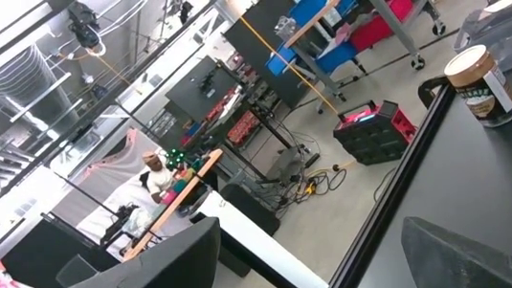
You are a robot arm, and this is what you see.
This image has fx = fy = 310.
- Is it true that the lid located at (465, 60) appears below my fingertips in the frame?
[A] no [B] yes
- A
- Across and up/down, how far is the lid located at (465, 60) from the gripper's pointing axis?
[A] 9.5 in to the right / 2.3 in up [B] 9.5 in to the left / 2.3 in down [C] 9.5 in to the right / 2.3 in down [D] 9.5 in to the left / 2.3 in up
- A
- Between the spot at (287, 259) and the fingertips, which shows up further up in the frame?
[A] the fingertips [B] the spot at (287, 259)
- A
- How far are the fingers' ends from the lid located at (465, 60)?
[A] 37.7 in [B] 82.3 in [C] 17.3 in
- C
